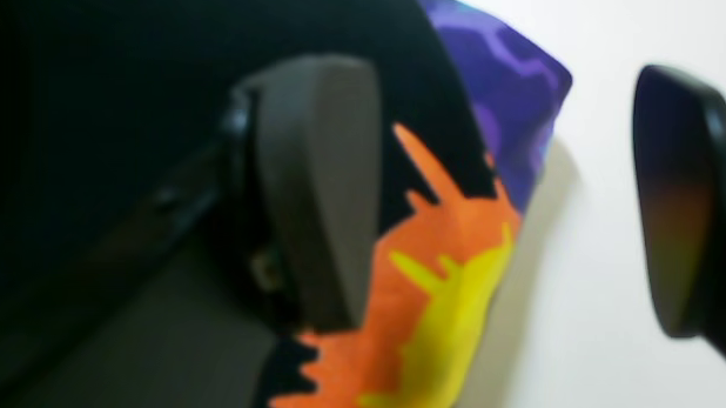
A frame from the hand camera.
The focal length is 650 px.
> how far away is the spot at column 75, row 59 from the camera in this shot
0.196 metres.
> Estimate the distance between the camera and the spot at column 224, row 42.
0.185 metres.
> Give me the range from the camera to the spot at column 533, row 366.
0.196 metres.
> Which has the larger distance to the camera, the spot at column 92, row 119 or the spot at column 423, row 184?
The spot at column 92, row 119.
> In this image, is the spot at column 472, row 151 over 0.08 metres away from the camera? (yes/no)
Yes.
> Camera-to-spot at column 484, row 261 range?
0.168 metres.
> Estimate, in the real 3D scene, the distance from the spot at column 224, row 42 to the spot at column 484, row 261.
0.092 metres.
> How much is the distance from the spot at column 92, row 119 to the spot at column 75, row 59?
0.017 metres.
